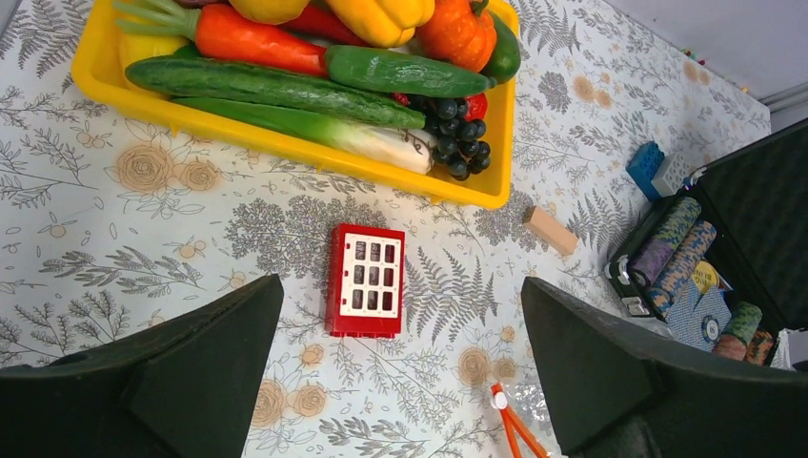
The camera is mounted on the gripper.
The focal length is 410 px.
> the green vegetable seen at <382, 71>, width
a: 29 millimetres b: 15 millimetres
a
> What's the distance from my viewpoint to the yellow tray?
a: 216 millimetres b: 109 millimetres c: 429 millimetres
c
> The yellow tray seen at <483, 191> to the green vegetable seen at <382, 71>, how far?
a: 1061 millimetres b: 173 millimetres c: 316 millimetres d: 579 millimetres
b
